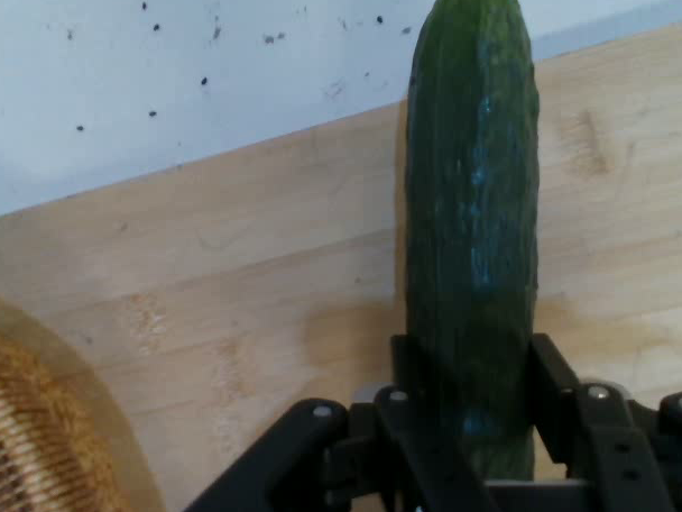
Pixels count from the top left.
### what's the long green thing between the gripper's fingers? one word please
cucumber

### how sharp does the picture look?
it's a bit soft and grainy rather than crisp.

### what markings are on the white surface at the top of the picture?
small scattered dark specks

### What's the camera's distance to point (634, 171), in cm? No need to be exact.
24 cm.

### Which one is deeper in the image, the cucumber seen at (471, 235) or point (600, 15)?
Point (600, 15).

